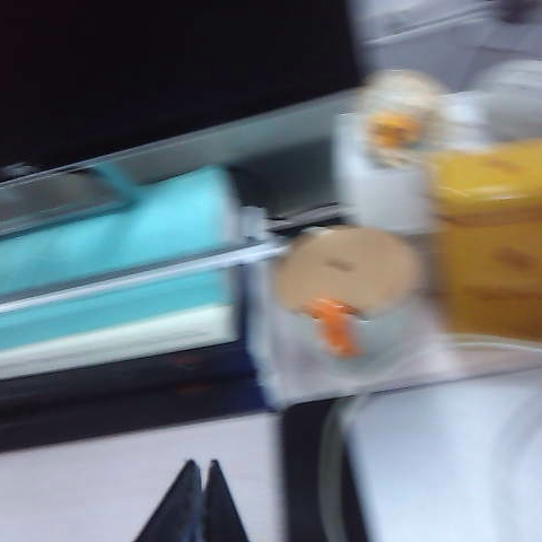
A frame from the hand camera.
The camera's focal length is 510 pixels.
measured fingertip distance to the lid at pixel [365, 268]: 30 centimeters
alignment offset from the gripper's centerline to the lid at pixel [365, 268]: right 9 centimeters, down 12 centimeters
